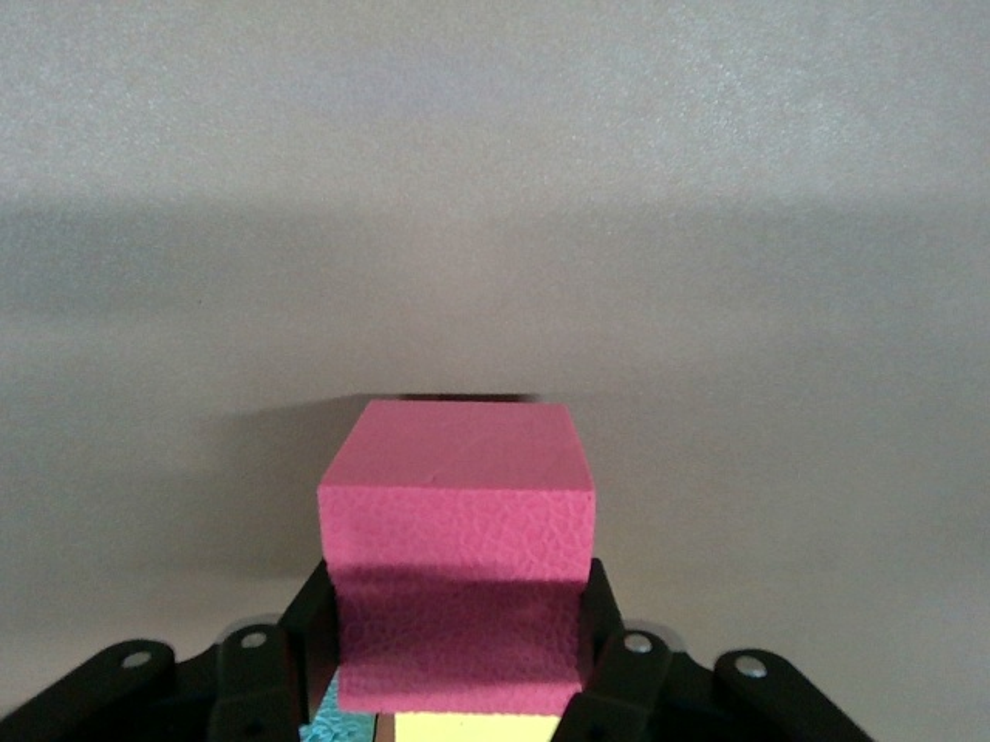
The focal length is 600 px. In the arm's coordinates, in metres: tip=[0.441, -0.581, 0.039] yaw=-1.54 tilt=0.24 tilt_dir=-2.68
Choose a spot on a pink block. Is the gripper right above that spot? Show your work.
Pink block: pixel (458, 464)
Where the gripper would land: (462, 604)
Gap right in the picture: about 0.000 m
Gap up in the picture: about 0.047 m
Picture right, in the arm's axes = (cos(yaw), sin(yaw)) = (cos(-1.54), sin(-1.54)) = (0.031, -1.000)
Picture up, in the arm's axes = (-sin(yaw), cos(yaw)) = (1.000, 0.031)
Move = gap right * picture right + gap up * picture up = 0.000 * (0.031, -1.000) + 0.047 * (1.000, 0.031) = (0.047, 0.001) m
Target = tip + move = (0.441, -0.581) + (0.047, 0.001) = (0.488, -0.580) m
Length of the move = sqrt(0.047^2 + 0.001^2) = 0.047 m
Lined up (within 0.02 m)? 0.047 >= 0.02, so no
